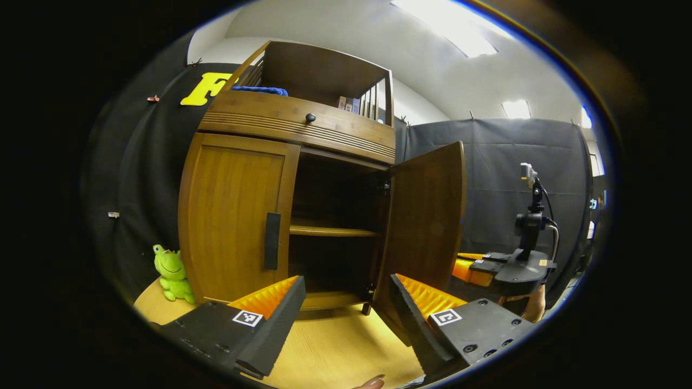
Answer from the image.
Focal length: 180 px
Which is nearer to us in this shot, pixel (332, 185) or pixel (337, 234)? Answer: Pixel (337, 234) is nearer.
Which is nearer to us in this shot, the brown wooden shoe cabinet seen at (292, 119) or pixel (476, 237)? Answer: The brown wooden shoe cabinet seen at (292, 119) is nearer.
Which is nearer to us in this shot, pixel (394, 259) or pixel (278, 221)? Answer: Pixel (278, 221) is nearer.
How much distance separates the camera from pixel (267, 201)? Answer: 363mm.
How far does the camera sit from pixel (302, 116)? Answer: The depth is 396mm.
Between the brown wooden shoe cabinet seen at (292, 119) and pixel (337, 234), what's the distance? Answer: Around 358mm.
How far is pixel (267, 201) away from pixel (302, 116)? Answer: I get 258mm.
